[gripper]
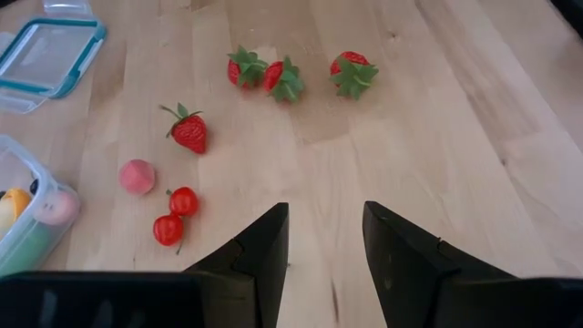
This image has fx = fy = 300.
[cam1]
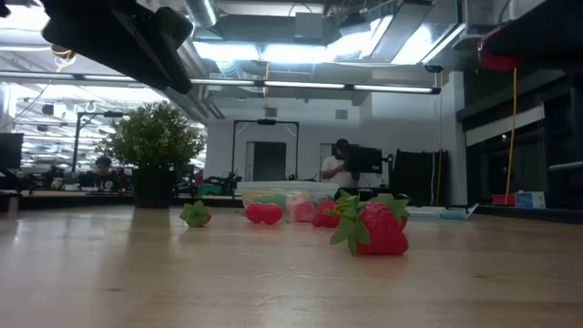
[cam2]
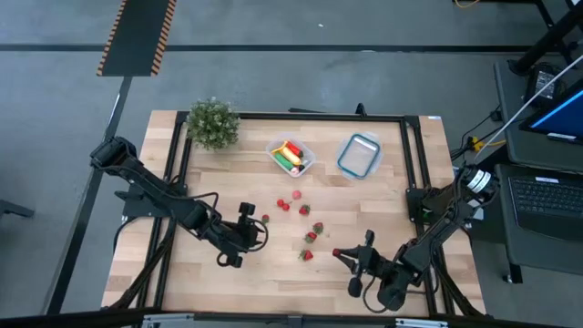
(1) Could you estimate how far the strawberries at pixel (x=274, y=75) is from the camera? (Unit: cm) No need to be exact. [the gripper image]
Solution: 25 centimetres
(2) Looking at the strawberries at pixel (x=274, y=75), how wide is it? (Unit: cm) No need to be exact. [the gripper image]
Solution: 3 centimetres
